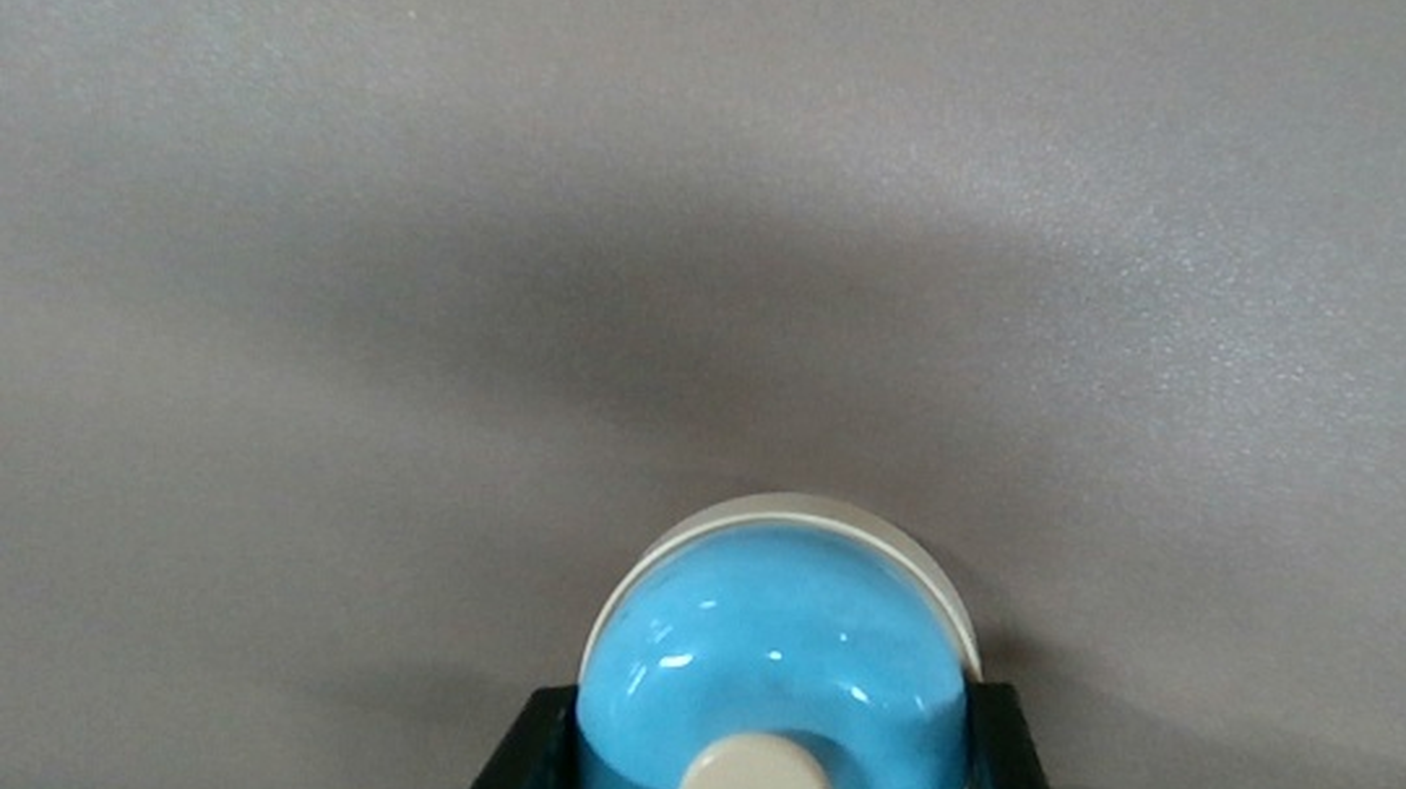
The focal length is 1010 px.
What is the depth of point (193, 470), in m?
0.168
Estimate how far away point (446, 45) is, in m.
0.160
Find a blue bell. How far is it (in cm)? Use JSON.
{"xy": [769, 753], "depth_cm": 12.5}
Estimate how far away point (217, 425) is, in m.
0.167
